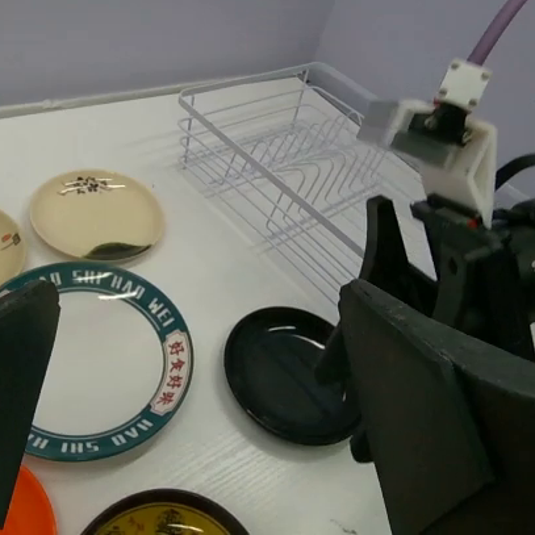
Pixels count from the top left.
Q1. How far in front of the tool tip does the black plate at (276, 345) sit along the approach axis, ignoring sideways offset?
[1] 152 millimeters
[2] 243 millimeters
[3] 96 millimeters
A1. [1]

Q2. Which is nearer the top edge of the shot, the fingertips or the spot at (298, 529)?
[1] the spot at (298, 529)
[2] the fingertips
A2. [2]

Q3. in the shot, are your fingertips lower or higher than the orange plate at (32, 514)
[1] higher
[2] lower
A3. [1]

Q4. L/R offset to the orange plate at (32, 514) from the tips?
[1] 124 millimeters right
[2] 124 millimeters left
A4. [2]

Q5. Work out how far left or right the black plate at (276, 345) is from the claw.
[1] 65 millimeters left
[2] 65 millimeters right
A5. [2]

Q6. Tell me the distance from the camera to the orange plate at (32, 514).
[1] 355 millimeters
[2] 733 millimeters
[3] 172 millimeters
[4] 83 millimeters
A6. [1]

